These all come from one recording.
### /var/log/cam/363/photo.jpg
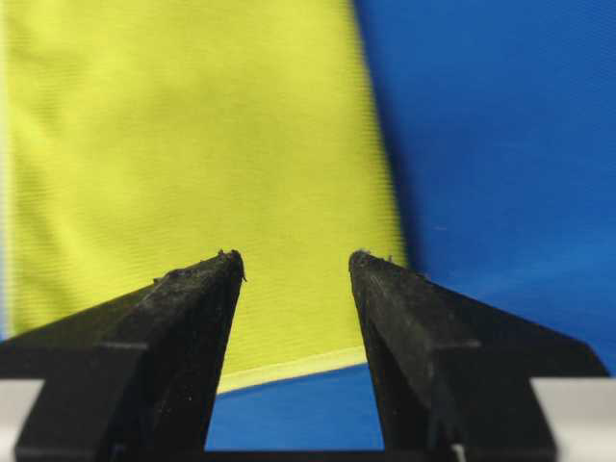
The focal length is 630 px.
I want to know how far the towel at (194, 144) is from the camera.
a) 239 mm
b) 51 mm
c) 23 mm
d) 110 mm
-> a
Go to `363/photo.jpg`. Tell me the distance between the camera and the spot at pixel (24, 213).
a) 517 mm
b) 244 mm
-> b
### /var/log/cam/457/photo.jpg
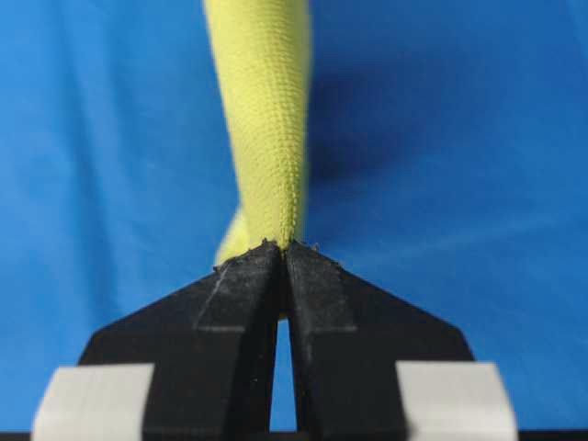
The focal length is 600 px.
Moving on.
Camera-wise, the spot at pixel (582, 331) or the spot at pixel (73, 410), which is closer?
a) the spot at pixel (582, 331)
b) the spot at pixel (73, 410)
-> b
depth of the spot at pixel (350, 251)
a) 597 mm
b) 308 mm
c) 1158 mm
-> b
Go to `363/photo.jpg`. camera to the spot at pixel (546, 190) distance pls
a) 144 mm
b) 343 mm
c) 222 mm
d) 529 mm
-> c
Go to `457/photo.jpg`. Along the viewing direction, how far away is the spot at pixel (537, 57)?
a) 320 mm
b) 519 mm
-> a
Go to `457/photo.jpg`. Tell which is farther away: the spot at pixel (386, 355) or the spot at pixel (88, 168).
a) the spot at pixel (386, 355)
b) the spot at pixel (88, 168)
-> b
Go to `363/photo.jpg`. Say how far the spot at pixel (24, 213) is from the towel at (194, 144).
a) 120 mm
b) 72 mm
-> b
